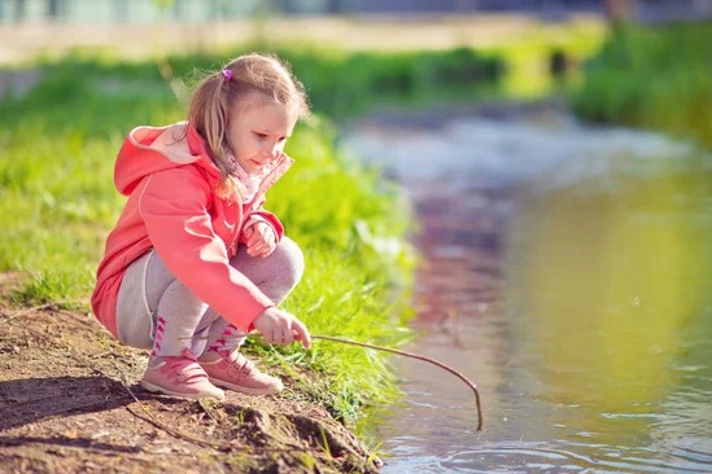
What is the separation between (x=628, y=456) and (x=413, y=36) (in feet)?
59.2

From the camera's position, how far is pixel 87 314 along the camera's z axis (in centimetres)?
380

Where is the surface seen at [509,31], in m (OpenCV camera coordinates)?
(2.96, -3.98, 22.70)

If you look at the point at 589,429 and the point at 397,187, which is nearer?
the point at 589,429

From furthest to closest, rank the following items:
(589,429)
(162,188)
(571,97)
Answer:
(571,97)
(589,429)
(162,188)

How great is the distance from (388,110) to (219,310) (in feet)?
34.3

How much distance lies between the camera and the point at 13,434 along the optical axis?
2746 mm

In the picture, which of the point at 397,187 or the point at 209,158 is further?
the point at 397,187

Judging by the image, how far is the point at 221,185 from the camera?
287 centimetres

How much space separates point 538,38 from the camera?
20.9 metres

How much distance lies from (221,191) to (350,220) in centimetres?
261

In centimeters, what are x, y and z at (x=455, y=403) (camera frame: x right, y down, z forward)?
(31, 52, 368)

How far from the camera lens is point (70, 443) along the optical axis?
2.71 meters

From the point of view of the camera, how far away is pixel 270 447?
109 inches

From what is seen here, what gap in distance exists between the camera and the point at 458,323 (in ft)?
15.7

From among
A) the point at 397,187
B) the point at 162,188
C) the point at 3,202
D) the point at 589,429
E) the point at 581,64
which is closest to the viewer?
the point at 162,188

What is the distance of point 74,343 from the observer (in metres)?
3.51

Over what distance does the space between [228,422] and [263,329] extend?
1.13 ft

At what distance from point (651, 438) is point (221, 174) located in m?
1.44

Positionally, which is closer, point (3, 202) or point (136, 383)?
point (136, 383)

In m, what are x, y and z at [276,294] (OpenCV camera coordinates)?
(-0.21, 0.15, 3.11)

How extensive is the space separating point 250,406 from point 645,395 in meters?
1.36

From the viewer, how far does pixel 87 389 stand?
3.10m
